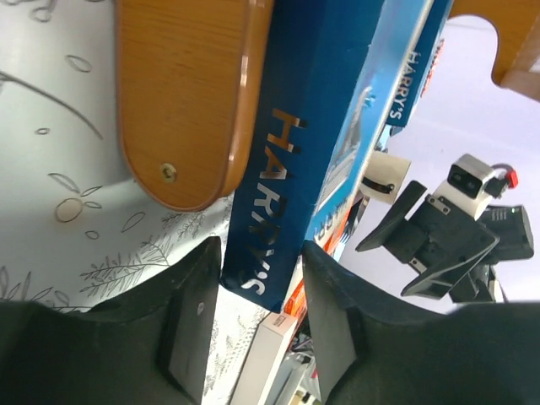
Ignoring sideways offset, the blue pack at x=332, y=50 is ahead of the fingertips along the gripper's pointing direction by 0.8 centimeters.
The side of the gripper that the blue pack at x=332, y=50 is on is the right.
From the end effector fingertips to the white box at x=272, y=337 it is 26.8 centimeters.
